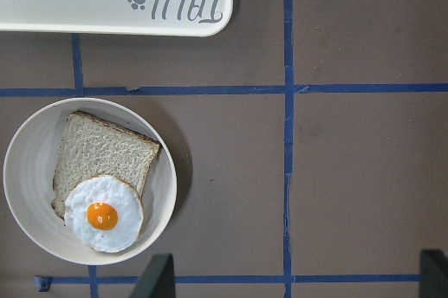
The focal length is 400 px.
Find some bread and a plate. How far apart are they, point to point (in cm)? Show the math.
Bread: at (98, 145), depth ≈ 45.7 cm
Plate: at (32, 153), depth ≈ 46.9 cm
Offset across the image ≈ 8.4 cm
Depth offset = 46.9 - 45.7 = 1.2 cm
Total distance = sqrt(offset across the image^2 + depth offset^2) = sqrt(8.4^2 + 1.2^2) = 8.5 cm
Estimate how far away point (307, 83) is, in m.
0.467
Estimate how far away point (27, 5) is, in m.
0.452
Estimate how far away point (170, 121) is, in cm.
47.3
